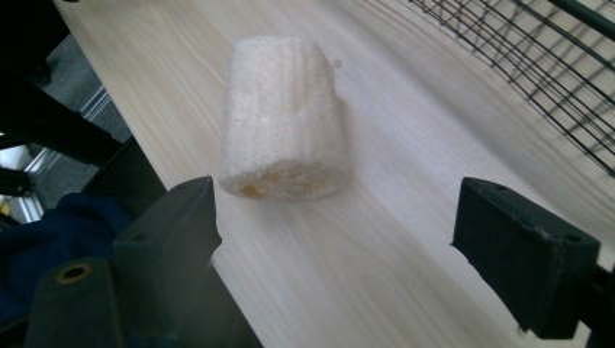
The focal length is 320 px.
Q1. What is the true 3D distance from the point at <604, 102> to the point at <595, 197>?
(a) 0.099 metres
(b) 0.049 metres
A1. (b) 0.049 metres

Q2. in the picture how much farther away the point at <551, 19> is than the point at <595, 197>
A2. 0.023 metres

Q3. Tell me if the point at <444, 267> is nearer to the camera than 0.3 metres.
(a) No
(b) Yes
A3. (b) Yes

Q4. How far is the point at <488, 174> away from the point at <551, 19>?
(a) 0.276 metres
(b) 0.095 metres
(c) 0.472 metres
(d) 0.162 metres
A4. (b) 0.095 metres

Q5. Order the point at <109, 106> and the point at <604, 102> by distance to the camera: which is closest?
(a) the point at <109, 106>
(b) the point at <604, 102>
A5. (b) the point at <604, 102>

Q6. Depth estimate for the point at <488, 174>, please.
(a) 0.454 metres
(b) 0.167 metres
(c) 0.276 metres
A6. (b) 0.167 metres

Q7. Need depth of the point at <151, 226> from the camera.
(a) 0.018 metres
(b) 0.139 metres
(c) 0.036 metres
(d) 0.071 metres
A7. (d) 0.071 metres

Q8. How long would a straight line from the point at <151, 226> to the point at <109, 106> be?
(a) 5.159 metres
(b) 2.577 metres
(c) 1.287 metres
A8. (c) 1.287 metres

